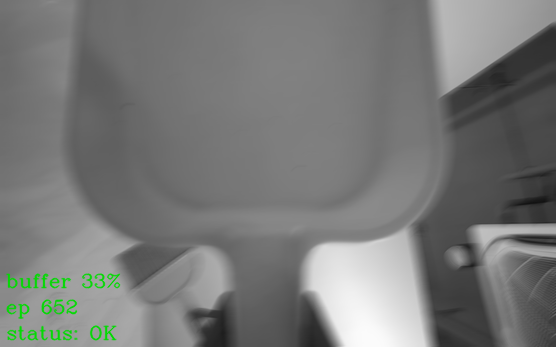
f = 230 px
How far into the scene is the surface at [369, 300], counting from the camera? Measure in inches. 33.3
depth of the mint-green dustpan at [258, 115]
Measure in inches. 4.3
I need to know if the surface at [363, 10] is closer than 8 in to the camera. Yes
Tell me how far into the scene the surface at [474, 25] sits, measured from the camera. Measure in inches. 20.9
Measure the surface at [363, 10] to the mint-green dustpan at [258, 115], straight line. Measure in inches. 2.7
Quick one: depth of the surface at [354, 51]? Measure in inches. 4.4
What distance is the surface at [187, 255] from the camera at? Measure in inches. 17.5
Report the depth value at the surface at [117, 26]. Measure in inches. 4.0
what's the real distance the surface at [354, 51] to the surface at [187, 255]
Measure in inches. 17.5
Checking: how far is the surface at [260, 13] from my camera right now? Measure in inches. 4.3
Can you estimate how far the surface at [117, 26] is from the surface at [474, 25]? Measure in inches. 27.8
